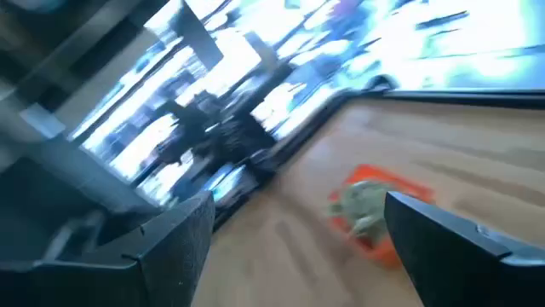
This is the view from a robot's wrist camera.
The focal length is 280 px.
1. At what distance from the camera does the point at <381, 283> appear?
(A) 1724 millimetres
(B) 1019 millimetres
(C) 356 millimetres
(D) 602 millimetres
C
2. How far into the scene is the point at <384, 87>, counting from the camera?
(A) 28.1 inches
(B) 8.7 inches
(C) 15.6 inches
A
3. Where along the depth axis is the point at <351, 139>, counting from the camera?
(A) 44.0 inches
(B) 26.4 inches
B
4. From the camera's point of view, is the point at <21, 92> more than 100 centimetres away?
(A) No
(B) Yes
B
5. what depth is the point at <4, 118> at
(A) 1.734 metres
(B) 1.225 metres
A
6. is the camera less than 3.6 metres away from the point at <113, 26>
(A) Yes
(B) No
A
